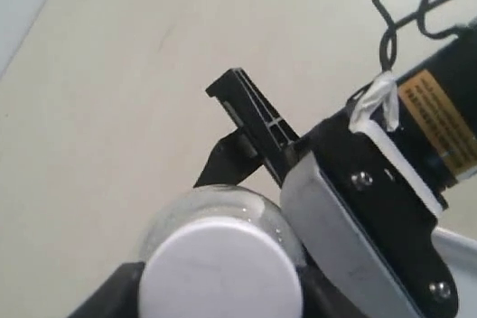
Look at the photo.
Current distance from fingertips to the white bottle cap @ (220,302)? 24mm.
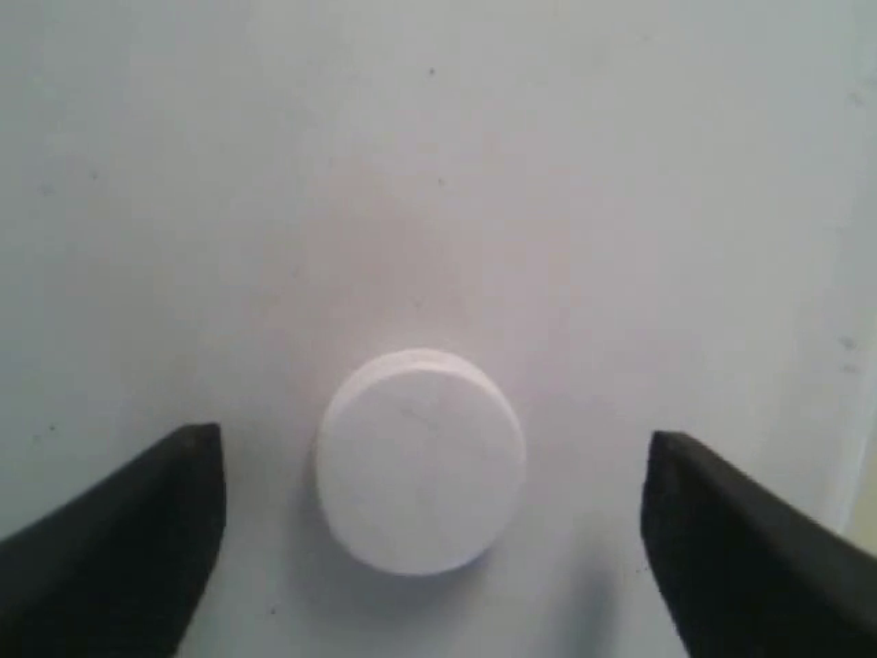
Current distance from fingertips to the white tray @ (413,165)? 58mm.
